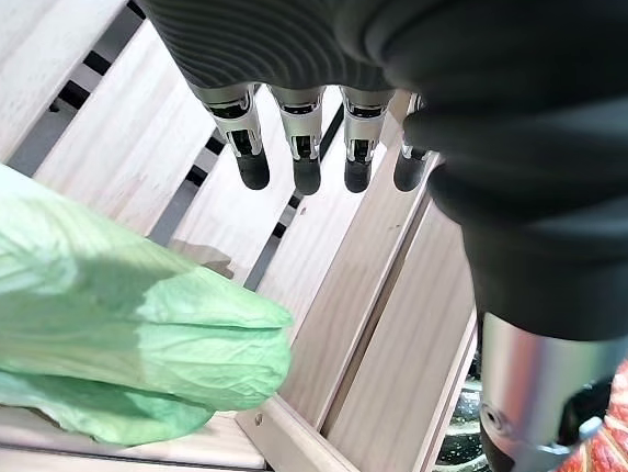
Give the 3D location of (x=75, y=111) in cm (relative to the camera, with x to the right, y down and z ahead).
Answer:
(-12.5, -6.5, 19.3)

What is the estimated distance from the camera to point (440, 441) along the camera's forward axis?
174mm

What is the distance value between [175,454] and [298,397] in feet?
0.347

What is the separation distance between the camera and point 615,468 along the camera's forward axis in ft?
0.810

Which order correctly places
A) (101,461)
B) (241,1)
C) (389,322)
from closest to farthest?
(241,1), (101,461), (389,322)

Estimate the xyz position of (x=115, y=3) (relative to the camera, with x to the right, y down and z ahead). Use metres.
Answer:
(-0.106, -0.124, 0.200)

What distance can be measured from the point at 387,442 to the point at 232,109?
186 millimetres

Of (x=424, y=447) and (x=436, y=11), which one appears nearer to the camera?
(x=436, y=11)

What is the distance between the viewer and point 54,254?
0.124 meters

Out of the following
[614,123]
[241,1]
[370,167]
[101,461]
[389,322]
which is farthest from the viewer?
[389,322]

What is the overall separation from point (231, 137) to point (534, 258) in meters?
0.125

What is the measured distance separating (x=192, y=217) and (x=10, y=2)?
0.423 ft

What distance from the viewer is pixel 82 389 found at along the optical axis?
14.6 centimetres

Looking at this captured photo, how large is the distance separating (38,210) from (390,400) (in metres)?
0.192

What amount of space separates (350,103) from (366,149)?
28mm

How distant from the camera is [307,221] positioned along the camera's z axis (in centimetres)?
27.8

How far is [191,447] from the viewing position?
16.6 centimetres

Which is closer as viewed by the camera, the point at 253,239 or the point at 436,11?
the point at 436,11

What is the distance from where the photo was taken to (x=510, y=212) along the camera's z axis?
4.6 cm

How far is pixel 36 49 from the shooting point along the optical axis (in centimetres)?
18.1

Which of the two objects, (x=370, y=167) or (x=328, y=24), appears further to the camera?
(x=370, y=167)

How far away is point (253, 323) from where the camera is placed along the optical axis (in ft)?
0.588

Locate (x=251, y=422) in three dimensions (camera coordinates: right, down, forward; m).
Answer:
(-0.040, 0.120, 0.215)
